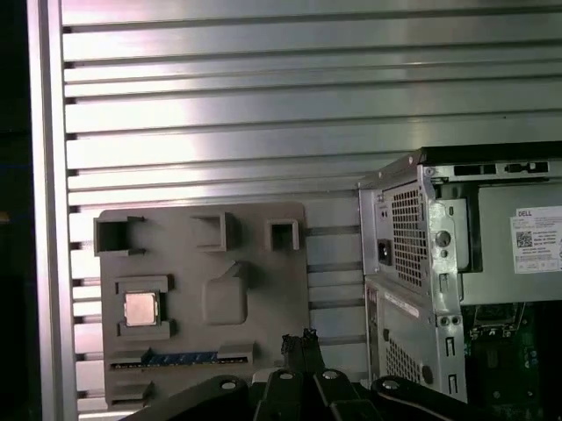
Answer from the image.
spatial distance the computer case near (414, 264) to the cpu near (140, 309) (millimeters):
265
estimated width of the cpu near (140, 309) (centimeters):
3.5
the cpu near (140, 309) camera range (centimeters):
35.1
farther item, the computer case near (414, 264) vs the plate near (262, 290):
plate
